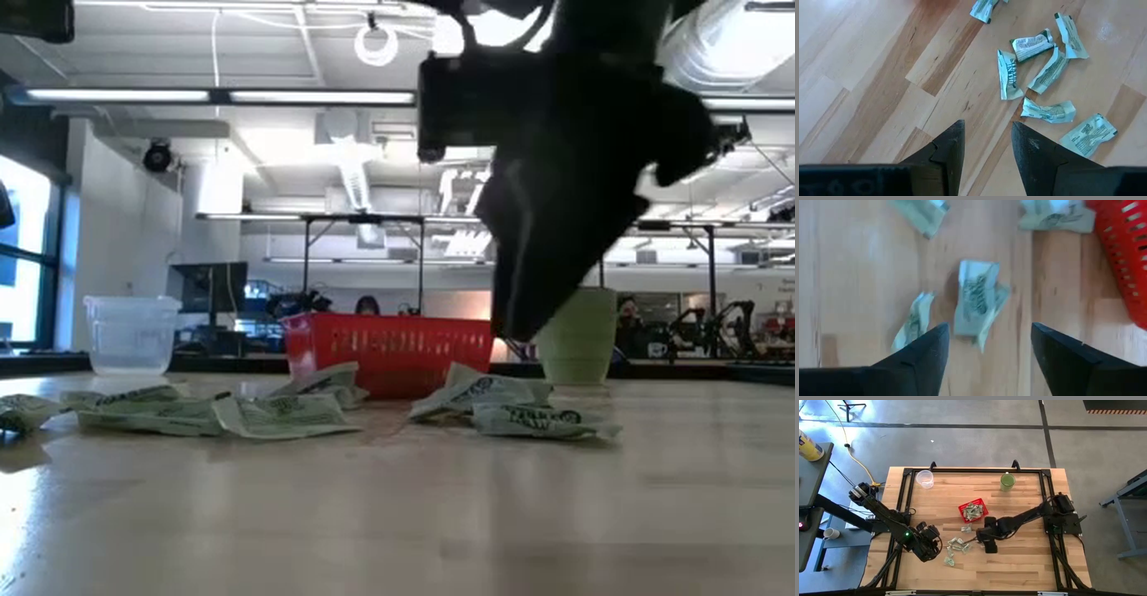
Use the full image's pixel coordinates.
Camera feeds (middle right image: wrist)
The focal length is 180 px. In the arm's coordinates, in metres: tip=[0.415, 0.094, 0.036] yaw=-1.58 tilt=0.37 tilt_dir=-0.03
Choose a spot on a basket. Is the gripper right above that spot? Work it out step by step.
Basket: pixel (1125, 254)
Going straight down, the gripper lands at: (988, 322)
Gap right in the image ≈ 0.103 m
Gap up in the image ≈ 0.053 m
Image right, in the arm's axes = (cos(yaw), sin(yaw)) = (cos(-1.58), sin(-1.58)) = (-0.009, -1.000)
Image up, in the arm's axes = (-sin(yaw), cos(yaw)) = (1.000, -0.009)
Move = gap right * image right + gap up * image up = 0.103 * (-0.009, -1.000) + 0.053 * (1.000, -0.009) = (0.052, -0.103) m
Goal = tip + move = (0.415, 0.094) + (0.052, -0.103) = (0.467, -0.009) m
Distance to move = sqrt(0.052^2 + (-0.103)^2) = 0.115 m
Lined up (within 0.02 m)? 0.115 >= 0.02, so no
